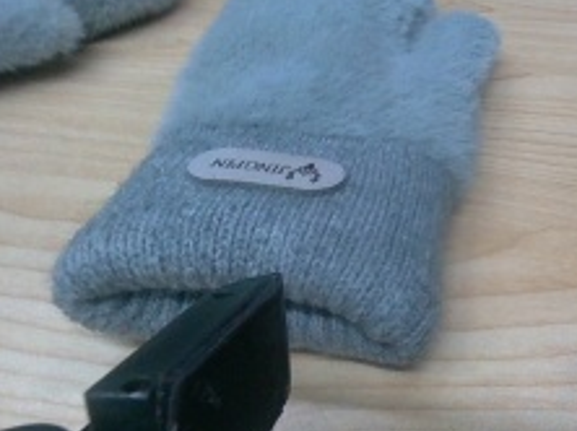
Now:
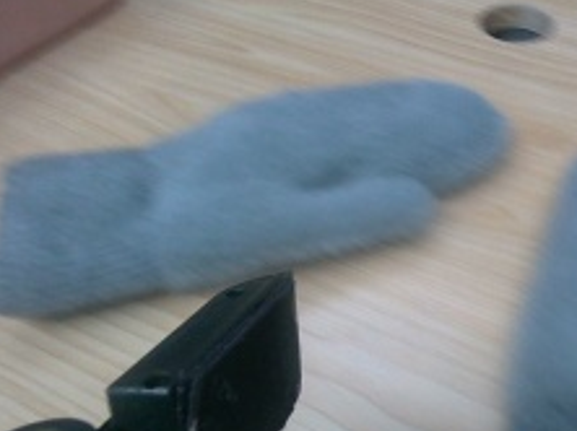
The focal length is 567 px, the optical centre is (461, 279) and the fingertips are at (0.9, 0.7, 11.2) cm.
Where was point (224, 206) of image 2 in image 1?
out of view
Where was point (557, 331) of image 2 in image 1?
[212, 79]
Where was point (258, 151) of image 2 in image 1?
out of view
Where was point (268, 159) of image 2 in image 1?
out of view
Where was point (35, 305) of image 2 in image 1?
out of view
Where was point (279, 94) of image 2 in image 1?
out of view
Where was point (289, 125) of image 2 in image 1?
out of view
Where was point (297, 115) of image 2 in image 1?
out of view
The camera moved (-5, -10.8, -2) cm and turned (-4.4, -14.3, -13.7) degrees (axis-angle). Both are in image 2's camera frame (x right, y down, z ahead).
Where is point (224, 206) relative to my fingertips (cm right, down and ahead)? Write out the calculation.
In image 1: out of view, so can't triangulate
Estimated depth: about 22.3 cm
Right of the camera = (x - centre x) * depth / focal length = (224 - 461) * 22.3 / 567 = -9.3 cm
Down from the camera = (y - centre y) * depth / focal length = (206 - 279) * 22.3 / 567 = -2.9 cm
From the fingertips = (right, down, depth) - fingertips = (-9.3, -2.9, 22.3) - (0.9, 0.7, 11.2) = (-10.2, -3.6, 11.1) cm
Between the fingers? no
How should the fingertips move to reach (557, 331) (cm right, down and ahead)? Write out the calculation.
In image 1: (212, 79)
Lens distortion: small
Without the rotation = (212, 79) rotated by (4.4, 14.3, 13.7) degrees = (417, 8)
Shift in y = 8 - 331 = -323 px
Pixels from centre = 8 - 279 = -271 px
Depth = (focal length * move down - pixels from centre * move ahead) / shift = (567 * (-10.8) - (-271) * (-2)) / (-323) = (-6123.6 - 542) / (-323) = -6665.6 / (-323) = 20.6 cm
Right of the camera = (x - centre x) * depth / focal length = (557 - 461) * 20.6 / 567 = 3.5 cm
Down from the camera = (y - centre y) * depth / focal length = (331 - 279) * 20.6 / 567 = 1.9 cm
From the fingertips = (right, down, depth) - fingertips = (3.5, 1.9, 20.6) - (0.9, 0.7, 11.2) = (2.6, 1.2, 9.4) cm
Between the fingers? no
